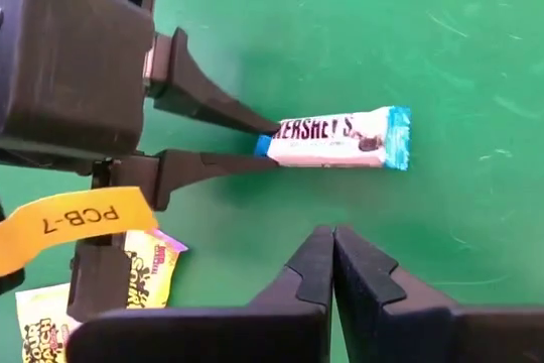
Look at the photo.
Sorting the image centre and the yellow packet seen at (47, 326) by x ascending, which comes first, the object or the centre?
The object
Reading the image from its top edge downward, does the slim white-and-blue packet seen at (361, 139) come after the yellow packet seen at (47, 326)?
No
Which way would a fan aimed from the slim white-and-blue packet seen at (361, 139) at the yellow packet seen at (47, 326) push the air, right or left as seen by the camera?
Left
If you covered the right half of this photo with your hand, would most of the slim white-and-blue packet seen at (361, 139) still be visible?
No
